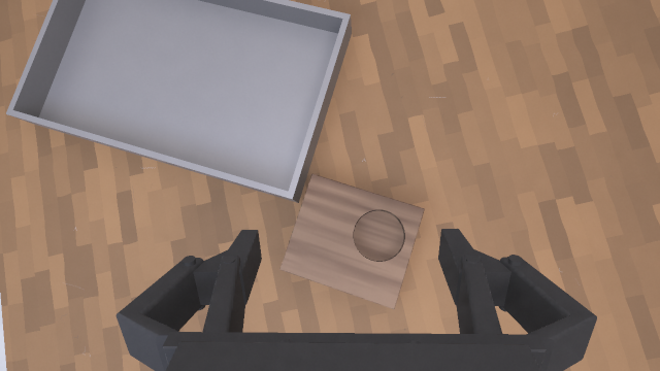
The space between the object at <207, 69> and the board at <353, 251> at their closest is 5 mm.
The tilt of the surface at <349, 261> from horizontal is 0°.
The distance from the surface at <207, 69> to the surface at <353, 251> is 166 mm.
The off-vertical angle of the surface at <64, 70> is 89°.
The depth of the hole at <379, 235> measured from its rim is 10 mm.
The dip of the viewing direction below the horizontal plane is 80°.
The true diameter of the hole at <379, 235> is 32 mm.
